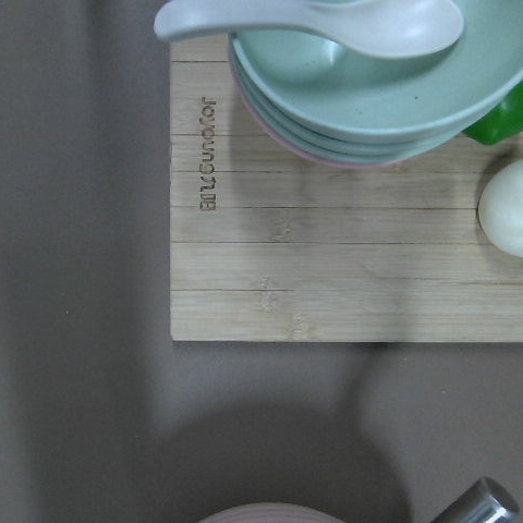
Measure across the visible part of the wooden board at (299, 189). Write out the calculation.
Real span ≈ 19.9 cm
Endpoints: (170, 189), (481, 189)
Apparent span = 481 - 170 = 311 px
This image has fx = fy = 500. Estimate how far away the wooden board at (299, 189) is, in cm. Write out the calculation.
Distance from the camera = focal length × real span / apparent span = 500 × 19.9 / 311 = 32.0 cm
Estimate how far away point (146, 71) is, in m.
0.329
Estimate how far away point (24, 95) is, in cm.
33.1
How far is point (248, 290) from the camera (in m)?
0.329
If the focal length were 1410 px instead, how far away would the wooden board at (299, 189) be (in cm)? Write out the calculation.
Distance from the camera = focal length × real span / apparent span = 1410 × 19.9 / 311 = 90.2 cm
